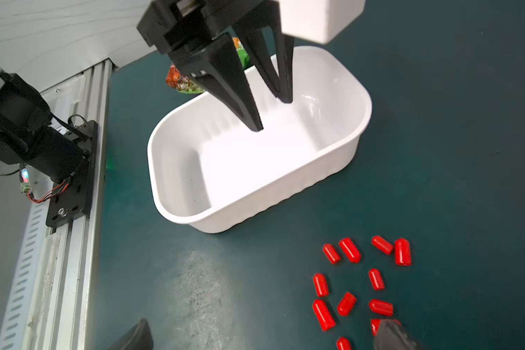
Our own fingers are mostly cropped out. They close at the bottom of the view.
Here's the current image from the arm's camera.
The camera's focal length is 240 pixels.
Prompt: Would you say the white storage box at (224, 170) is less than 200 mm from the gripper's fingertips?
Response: No

